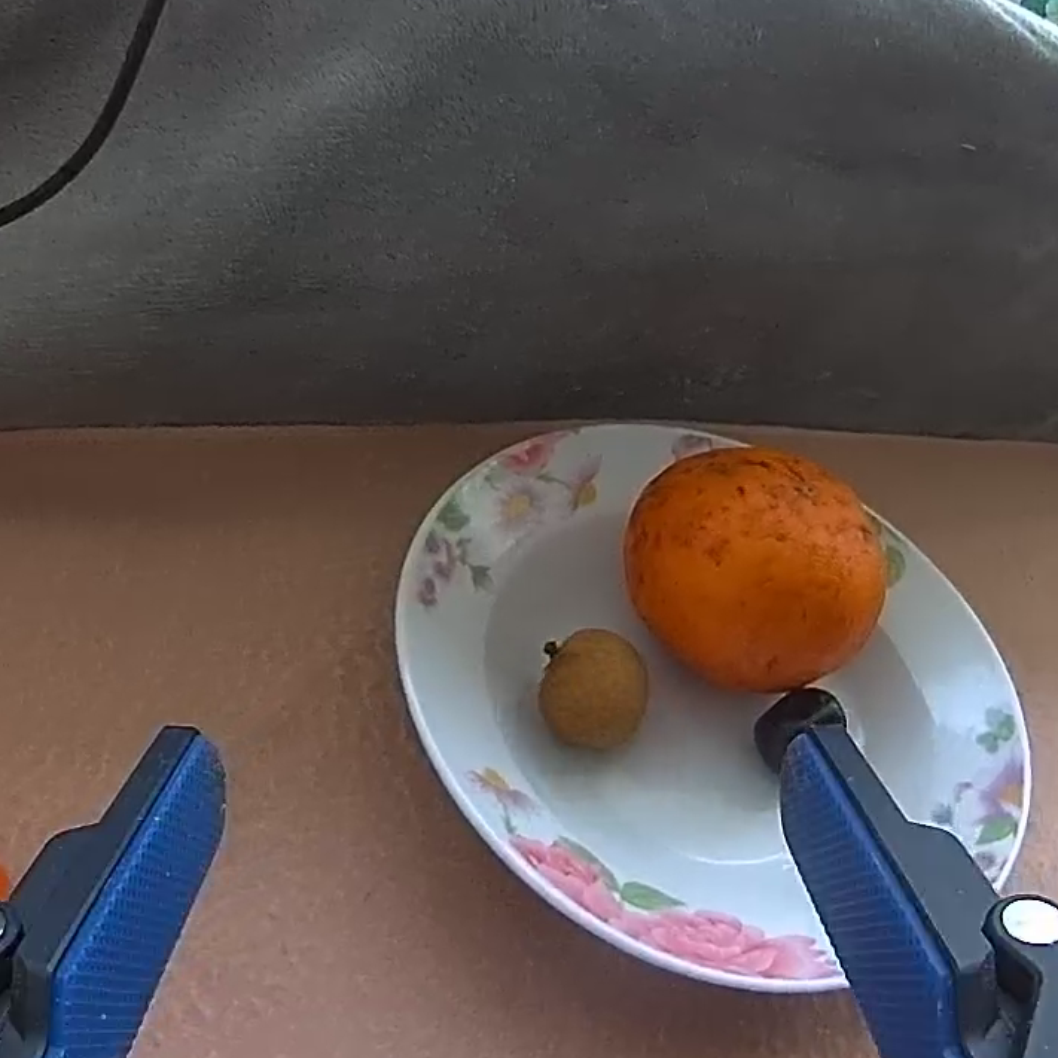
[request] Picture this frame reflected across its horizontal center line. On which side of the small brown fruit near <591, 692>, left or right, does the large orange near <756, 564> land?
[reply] right
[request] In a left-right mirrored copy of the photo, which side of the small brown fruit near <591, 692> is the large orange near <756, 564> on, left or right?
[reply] left
